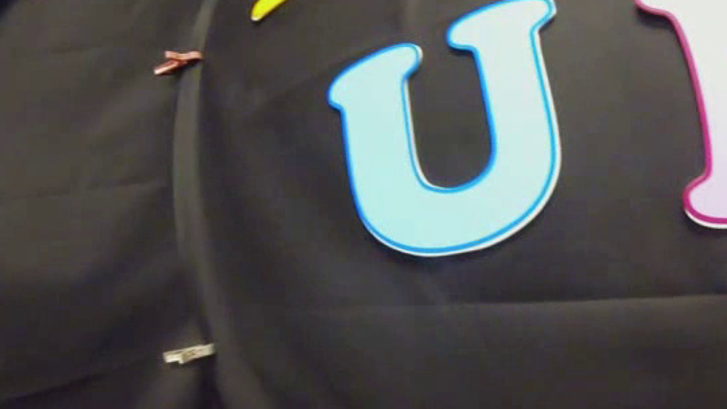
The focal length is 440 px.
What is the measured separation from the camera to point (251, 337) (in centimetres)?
82.6

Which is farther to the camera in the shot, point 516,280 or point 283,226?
point 283,226

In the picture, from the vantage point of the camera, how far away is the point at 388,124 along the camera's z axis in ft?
1.844

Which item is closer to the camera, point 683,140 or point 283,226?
point 683,140

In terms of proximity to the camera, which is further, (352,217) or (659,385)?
(352,217)

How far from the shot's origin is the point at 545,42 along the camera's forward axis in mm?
415

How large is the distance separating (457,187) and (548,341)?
0.217m

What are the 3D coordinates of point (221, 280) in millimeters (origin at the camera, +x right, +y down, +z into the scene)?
(-308, 157, 888)

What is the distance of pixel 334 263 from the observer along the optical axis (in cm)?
63.3

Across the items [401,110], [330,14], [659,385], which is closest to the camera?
[659,385]

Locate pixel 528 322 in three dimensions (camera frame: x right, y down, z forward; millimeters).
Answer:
(168, 140, 417)

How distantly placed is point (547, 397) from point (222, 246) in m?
0.701

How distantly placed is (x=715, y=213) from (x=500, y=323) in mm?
262

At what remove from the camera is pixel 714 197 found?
290 mm

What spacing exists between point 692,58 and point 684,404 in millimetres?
391

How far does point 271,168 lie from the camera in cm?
75.0

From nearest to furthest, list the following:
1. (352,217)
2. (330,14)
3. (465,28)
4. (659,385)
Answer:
(659,385)
(465,28)
(352,217)
(330,14)

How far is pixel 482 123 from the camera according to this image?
465 mm

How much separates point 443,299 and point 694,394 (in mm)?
304

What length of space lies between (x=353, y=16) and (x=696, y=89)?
50.3 cm

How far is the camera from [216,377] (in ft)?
2.848

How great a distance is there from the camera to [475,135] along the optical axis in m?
0.470

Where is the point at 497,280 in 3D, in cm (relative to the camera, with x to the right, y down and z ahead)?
(14.1, 9.3, 44.6)
